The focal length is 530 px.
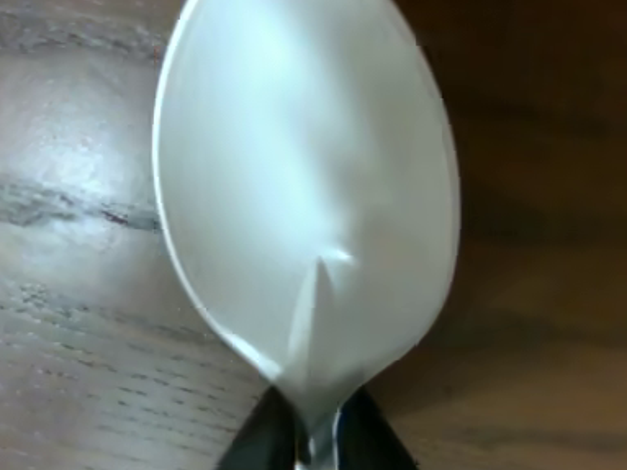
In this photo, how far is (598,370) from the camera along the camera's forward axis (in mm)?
86

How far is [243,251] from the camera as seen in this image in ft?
0.252

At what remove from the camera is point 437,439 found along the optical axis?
0.097 metres

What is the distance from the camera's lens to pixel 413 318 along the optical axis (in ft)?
0.261

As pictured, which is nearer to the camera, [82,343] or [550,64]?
[550,64]

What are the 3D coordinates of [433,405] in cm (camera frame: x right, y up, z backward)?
(2.1, -3.0, -9.3)

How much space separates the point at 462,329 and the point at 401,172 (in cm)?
3.0

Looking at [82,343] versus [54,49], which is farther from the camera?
[82,343]

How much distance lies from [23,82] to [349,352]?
6.0 cm

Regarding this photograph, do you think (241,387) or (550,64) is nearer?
(550,64)

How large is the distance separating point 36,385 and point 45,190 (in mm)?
43

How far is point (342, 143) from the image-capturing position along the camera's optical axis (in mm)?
68

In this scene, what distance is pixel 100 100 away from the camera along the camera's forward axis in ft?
0.233

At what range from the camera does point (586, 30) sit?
6.2 centimetres

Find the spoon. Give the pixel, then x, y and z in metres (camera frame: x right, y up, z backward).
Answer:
(303, 171), at (-0.001, 0.008, -0.070)

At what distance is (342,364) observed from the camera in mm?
82

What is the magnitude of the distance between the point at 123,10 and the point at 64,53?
1.0 centimetres

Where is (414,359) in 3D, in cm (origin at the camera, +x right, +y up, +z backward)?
(1.7, -2.1, -8.8)
